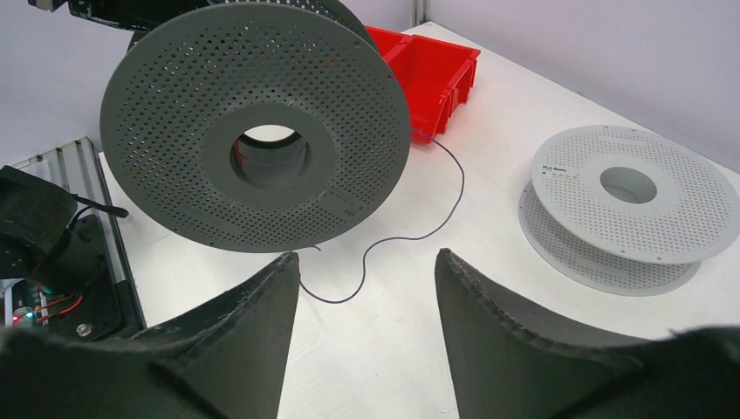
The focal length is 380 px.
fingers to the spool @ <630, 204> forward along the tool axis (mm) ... 167
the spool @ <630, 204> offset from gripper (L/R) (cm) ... right 27
